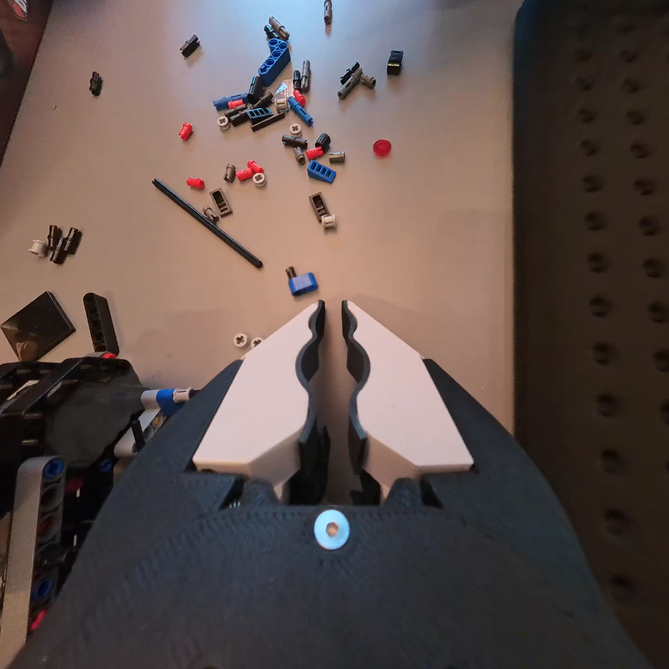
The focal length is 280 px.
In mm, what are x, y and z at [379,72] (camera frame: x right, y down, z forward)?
(31, -179, 192)

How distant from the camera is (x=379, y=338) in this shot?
0.10 metres

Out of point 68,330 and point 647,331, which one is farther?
point 68,330

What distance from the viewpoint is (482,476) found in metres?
0.06

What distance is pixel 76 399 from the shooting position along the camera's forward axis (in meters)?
0.10

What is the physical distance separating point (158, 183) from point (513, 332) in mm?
227

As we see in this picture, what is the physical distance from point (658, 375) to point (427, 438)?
0.402 feet

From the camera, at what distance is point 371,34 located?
0.20 m

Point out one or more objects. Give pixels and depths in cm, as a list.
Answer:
- black tile [36,325]: 16.2 cm
- black beam [100,322]: 15.4 cm
- half-built black vehicle [61,416]: 9.9 cm
- long black axle [206,222]: 16.8 cm
- black pin [291,273]: 15.8 cm
- grey table [416,253]: 16.0 cm

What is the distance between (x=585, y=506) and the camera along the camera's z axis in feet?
0.36

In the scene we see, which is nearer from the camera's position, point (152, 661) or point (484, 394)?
point (152, 661)

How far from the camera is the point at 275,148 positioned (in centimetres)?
18.4

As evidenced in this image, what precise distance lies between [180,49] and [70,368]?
0.24m

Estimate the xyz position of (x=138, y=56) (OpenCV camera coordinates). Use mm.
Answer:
(-148, -209, 212)

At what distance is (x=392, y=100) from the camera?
0.19 meters

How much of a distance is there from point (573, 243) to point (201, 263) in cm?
19.7

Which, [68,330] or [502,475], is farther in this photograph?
[68,330]

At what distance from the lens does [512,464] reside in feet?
0.21
